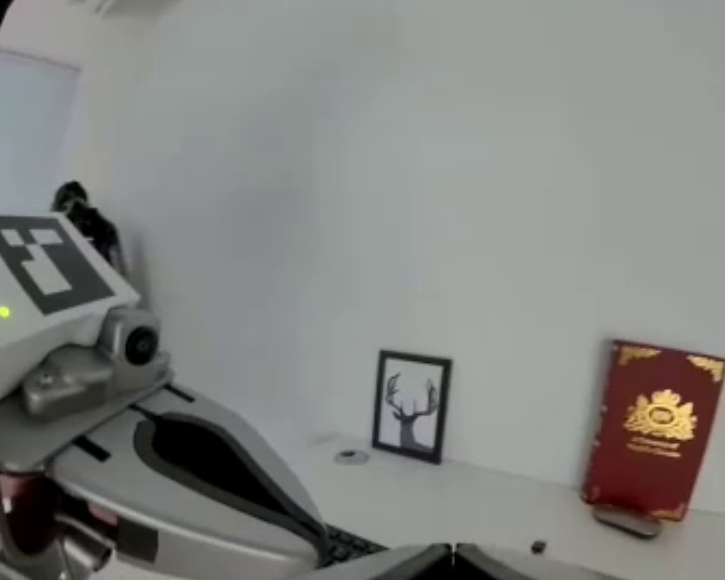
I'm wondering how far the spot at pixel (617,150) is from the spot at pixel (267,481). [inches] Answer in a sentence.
I'd say 24.1 inches.
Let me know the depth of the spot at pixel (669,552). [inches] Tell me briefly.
7.8 inches from the camera.
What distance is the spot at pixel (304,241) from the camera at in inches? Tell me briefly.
Around 30.4 inches.
